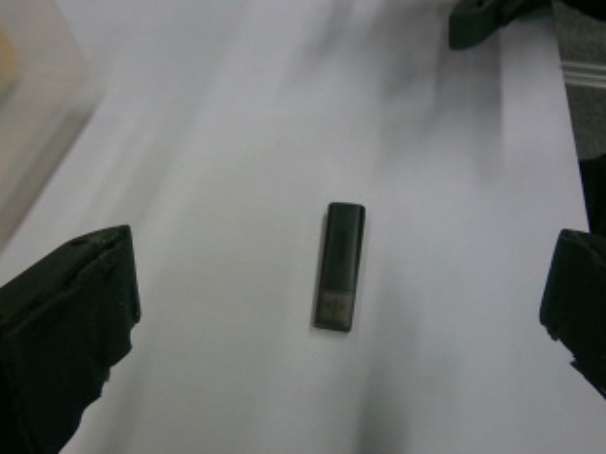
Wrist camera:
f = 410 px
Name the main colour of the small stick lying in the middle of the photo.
Dark grey or black
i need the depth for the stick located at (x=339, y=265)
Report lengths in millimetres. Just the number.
186
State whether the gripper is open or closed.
The gripper is open, with its two fingers wide apart.
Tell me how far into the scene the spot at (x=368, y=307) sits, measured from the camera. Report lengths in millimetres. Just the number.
183
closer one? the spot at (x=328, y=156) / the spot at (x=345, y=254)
spot at (x=345, y=254)
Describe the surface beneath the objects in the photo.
It is a smooth, plain white surface, like a tabletop.
